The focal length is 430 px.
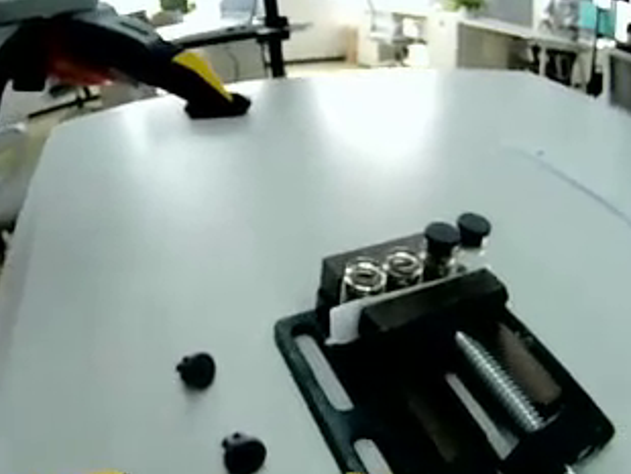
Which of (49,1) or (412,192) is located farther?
(412,192)

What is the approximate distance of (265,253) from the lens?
0.304m

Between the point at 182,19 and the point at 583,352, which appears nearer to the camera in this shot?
the point at 583,352

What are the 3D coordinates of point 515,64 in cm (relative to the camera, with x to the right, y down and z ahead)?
(211.4, -176.3, 385.5)

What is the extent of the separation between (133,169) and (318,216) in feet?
0.736

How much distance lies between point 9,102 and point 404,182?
4.206 meters

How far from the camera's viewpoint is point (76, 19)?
0.773 ft

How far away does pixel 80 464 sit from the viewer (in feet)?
0.511

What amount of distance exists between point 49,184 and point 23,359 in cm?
28.7

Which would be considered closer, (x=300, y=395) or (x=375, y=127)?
(x=300, y=395)

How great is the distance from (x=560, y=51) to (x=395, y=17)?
5.627ft

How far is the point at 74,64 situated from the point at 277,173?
216mm

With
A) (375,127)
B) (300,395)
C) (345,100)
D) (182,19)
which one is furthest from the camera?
(182,19)

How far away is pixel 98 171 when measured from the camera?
44.0 centimetres

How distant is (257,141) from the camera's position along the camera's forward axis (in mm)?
497

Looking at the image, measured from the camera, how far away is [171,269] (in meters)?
0.286

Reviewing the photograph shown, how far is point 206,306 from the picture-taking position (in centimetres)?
25.5

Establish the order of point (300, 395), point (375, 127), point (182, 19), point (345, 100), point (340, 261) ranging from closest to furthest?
point (300, 395)
point (340, 261)
point (375, 127)
point (345, 100)
point (182, 19)

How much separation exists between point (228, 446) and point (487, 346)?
125mm

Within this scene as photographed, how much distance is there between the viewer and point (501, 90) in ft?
2.644

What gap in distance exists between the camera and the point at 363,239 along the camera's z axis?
0.320m

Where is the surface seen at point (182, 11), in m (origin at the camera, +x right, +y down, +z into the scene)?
(-0.888, -1.691, 2.774)

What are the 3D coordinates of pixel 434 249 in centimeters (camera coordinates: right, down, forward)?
(5.8, 0.5, 20.6)
